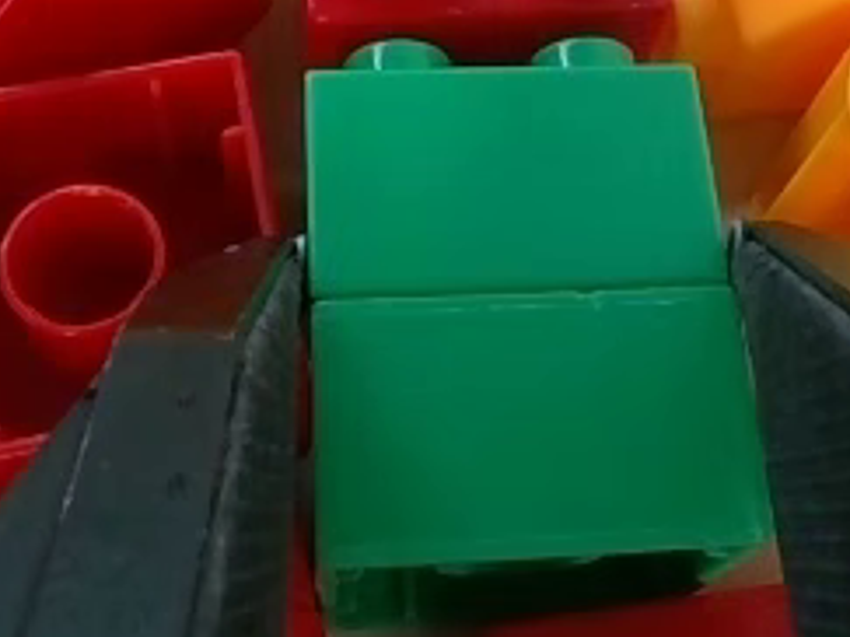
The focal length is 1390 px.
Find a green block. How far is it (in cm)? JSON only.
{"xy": [533, 453], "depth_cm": 9.5}
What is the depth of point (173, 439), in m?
0.070
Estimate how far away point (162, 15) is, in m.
0.122
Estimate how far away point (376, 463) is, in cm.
9.4
